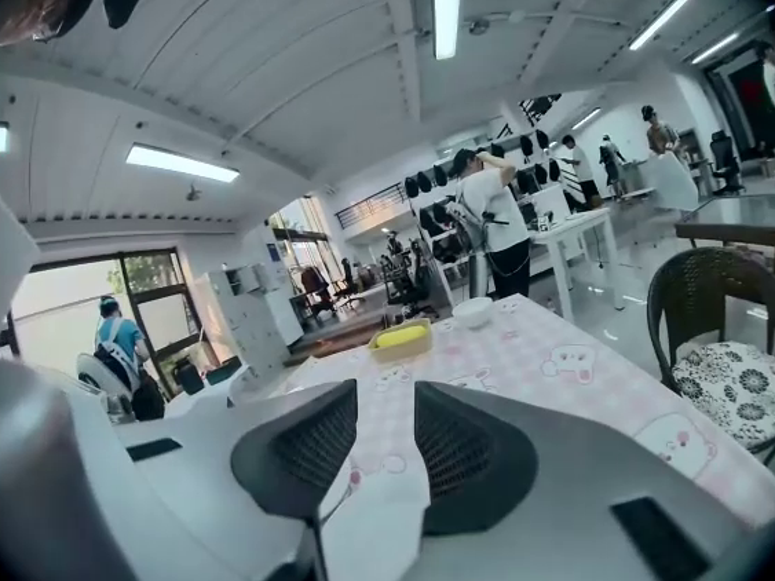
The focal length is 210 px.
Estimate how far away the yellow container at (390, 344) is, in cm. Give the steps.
Physical size ~ 15.4 cm
Edges: (370, 352), (430, 332)
Size in the image = sqrt((430 - 370)**2 + (352 - 332)**2) = 63 px
Distance from the camera = focal length * physical size / size in the image = 210 * 15.4 / 63 = 51.3 cm
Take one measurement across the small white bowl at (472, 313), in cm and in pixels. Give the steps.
Physical size ~ 8.8 cm
Edges: (453, 313), (490, 313)
Size in the image = 490 - 453 = 37 px
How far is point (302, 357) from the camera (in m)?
3.245
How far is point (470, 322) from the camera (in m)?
0.462
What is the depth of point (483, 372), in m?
0.308
